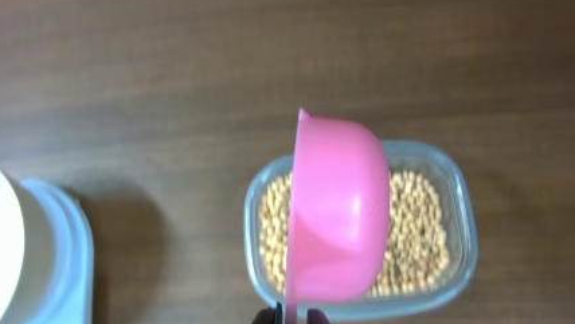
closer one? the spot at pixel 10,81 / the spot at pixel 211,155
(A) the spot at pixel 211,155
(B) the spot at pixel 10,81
A
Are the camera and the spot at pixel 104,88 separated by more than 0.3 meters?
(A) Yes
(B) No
A
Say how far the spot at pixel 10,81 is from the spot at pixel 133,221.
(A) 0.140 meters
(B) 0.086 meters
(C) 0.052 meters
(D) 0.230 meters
D
